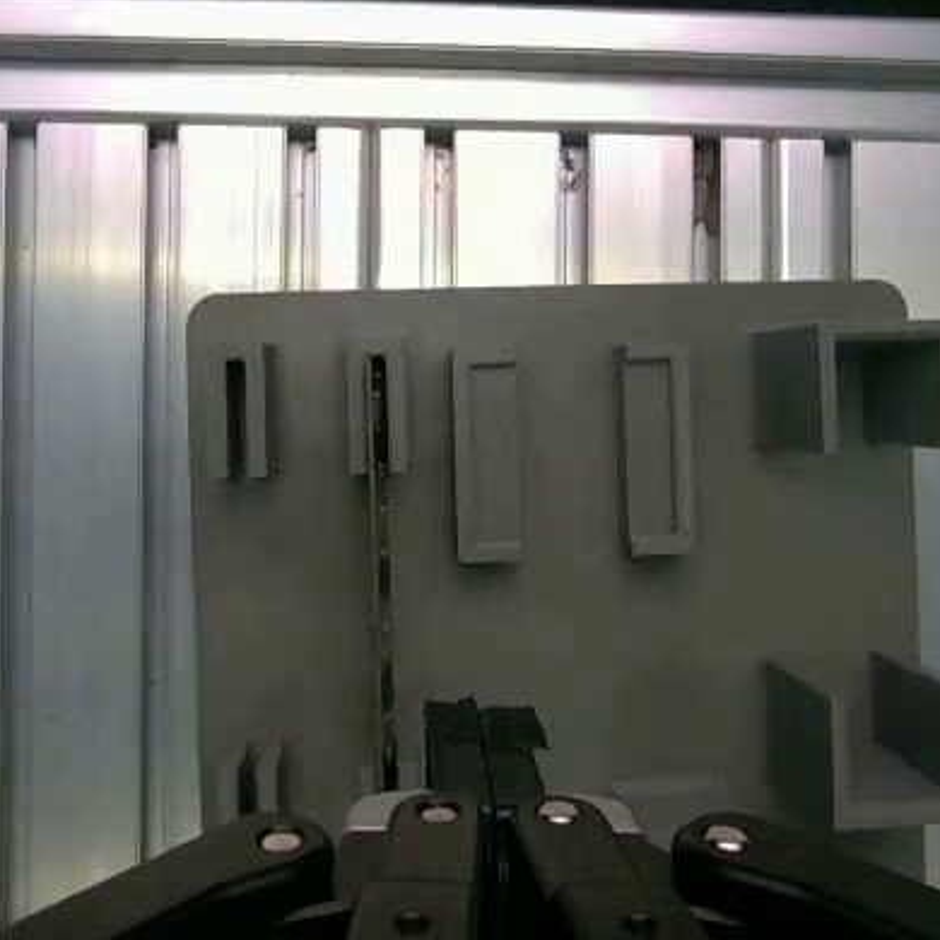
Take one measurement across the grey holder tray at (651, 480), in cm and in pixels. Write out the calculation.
Actual size ≈ 20.6 cm
Edge pixels: (195, 568), (913, 553)
Apparent size = √((913 − 195)² + (568 − 553)²) = 718 px
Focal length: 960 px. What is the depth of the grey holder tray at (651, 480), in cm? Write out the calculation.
Depth = focal length × actual size ÷ apparent size = 960 × 20.6 ÷ 718 = 27.5 cm
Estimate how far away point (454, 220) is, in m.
0.278
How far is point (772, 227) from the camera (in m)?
0.284
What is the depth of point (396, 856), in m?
0.105
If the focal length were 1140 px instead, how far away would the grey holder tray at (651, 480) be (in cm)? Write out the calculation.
Depth = focal length × actual size ÷ apparent size = 1140 × 20.6 ÷ 718 = 32.7 cm
